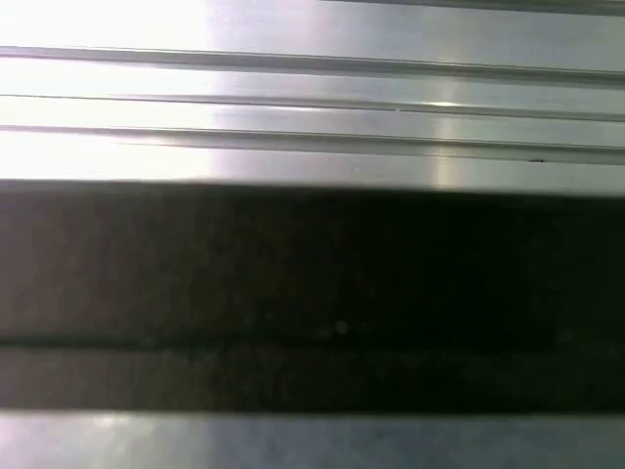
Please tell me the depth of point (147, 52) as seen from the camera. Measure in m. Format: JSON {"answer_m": 0.192}
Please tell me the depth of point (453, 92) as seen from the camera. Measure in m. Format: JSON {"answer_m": 0.197}
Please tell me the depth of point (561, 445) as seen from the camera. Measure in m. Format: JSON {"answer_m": 0.172}
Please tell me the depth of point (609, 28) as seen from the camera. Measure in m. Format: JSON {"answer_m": 0.199}
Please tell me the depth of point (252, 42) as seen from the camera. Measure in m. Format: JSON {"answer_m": 0.194}
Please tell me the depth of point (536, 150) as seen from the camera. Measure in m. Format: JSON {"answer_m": 0.198}
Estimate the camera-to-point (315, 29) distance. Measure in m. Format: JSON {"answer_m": 0.195}
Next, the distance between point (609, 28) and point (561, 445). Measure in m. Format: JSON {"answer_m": 0.207}
